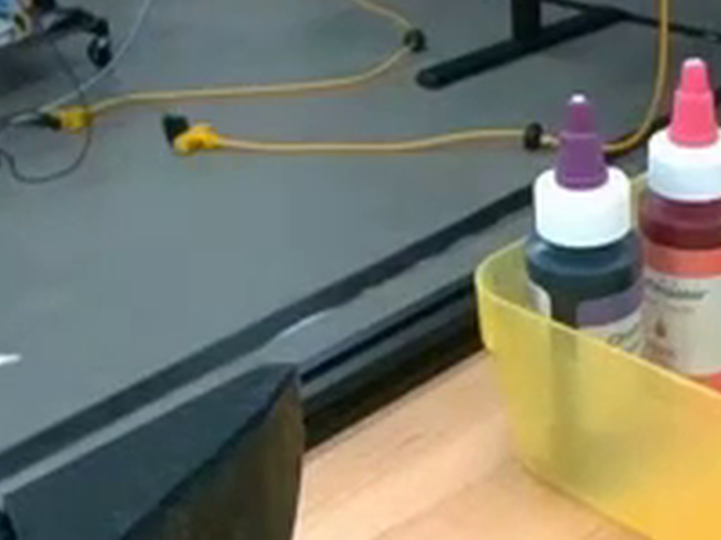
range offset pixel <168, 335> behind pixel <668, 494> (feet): 6.0
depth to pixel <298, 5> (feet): 12.3
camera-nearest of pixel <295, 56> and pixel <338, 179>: pixel <338, 179>
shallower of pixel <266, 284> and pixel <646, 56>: pixel <266, 284>
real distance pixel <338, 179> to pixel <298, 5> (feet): 4.2
